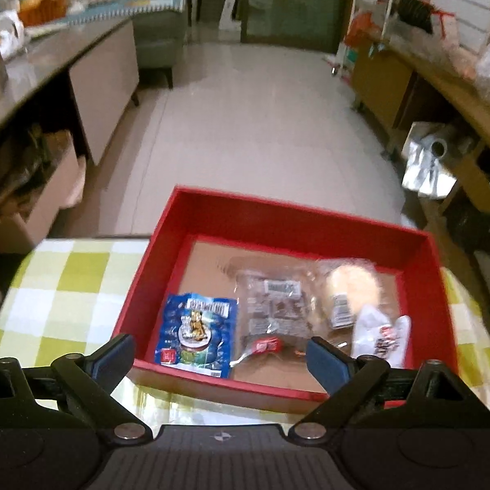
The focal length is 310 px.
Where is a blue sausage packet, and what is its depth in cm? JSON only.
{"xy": [196, 336], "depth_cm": 26.5}
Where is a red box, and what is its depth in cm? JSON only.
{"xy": [194, 215], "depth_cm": 32.8}
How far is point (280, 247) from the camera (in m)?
0.339
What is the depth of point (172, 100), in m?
1.107
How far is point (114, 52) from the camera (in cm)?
69.1
